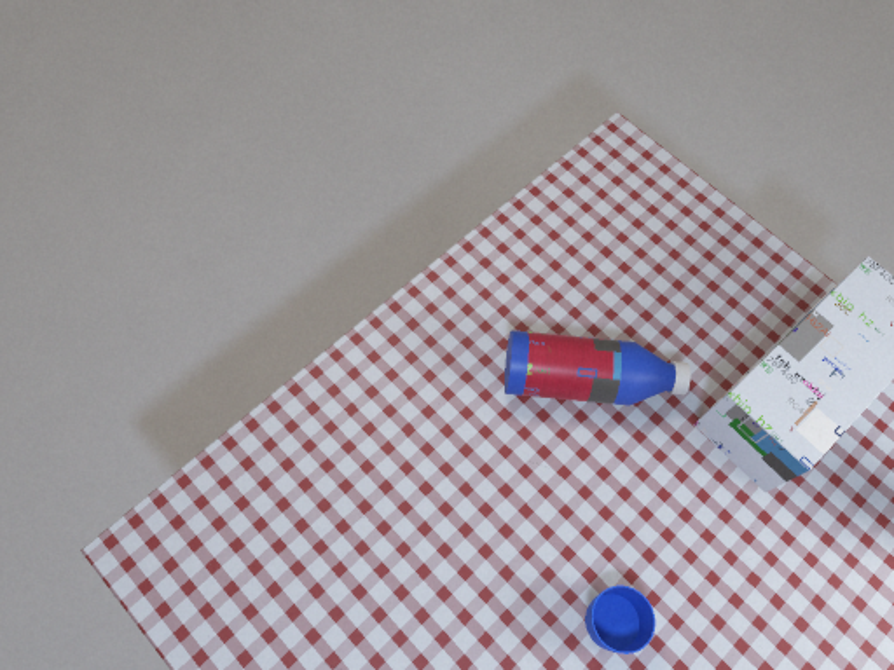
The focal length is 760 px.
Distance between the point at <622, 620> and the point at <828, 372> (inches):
10.8
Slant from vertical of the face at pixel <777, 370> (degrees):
90
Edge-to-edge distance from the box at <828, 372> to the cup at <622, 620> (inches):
6.3
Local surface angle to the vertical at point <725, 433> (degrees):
0
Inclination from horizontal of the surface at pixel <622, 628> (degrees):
0
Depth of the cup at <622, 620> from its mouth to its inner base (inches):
1.4
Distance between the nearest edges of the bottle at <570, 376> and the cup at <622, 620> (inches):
6.3
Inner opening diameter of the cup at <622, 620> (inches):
1.9
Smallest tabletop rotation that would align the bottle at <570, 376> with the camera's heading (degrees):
90
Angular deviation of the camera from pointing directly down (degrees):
24
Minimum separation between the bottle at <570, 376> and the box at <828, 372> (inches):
1.0
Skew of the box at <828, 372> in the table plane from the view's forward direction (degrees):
43
